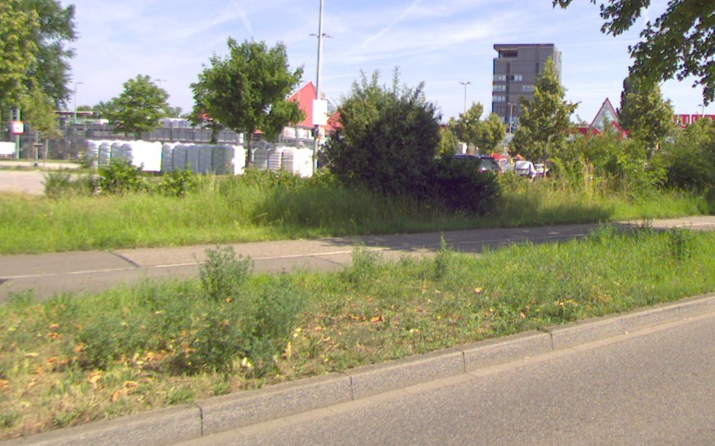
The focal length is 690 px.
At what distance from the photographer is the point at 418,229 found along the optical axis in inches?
589

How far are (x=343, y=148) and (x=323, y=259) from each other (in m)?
6.83

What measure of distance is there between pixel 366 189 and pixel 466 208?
2866mm

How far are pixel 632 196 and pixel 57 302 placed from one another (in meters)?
17.7

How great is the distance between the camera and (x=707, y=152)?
75.0ft

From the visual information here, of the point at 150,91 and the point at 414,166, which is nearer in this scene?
the point at 414,166

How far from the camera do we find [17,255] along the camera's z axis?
35.4 feet

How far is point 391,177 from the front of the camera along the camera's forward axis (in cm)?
1658

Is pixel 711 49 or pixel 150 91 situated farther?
pixel 150 91

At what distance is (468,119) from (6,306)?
45.5m

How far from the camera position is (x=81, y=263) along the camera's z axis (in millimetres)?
10150

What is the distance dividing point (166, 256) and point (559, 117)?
886 inches

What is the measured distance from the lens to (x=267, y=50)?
3756cm

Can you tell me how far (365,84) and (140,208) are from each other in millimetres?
6299

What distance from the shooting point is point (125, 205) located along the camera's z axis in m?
13.8

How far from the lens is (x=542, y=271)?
8058 millimetres

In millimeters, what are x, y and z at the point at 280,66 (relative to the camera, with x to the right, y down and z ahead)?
(-3890, -7847, 36168)

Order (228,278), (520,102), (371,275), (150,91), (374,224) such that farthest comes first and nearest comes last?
(150,91)
(520,102)
(374,224)
(371,275)
(228,278)

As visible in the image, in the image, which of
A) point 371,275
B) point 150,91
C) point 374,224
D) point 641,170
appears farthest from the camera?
point 150,91

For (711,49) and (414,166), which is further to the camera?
(414,166)

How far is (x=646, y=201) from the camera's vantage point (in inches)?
807

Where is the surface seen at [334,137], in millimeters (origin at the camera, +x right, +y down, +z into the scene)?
(-562, -2087, 17599)

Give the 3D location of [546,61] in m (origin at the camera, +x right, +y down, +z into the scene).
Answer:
(8.54, -7.03, 30.02)
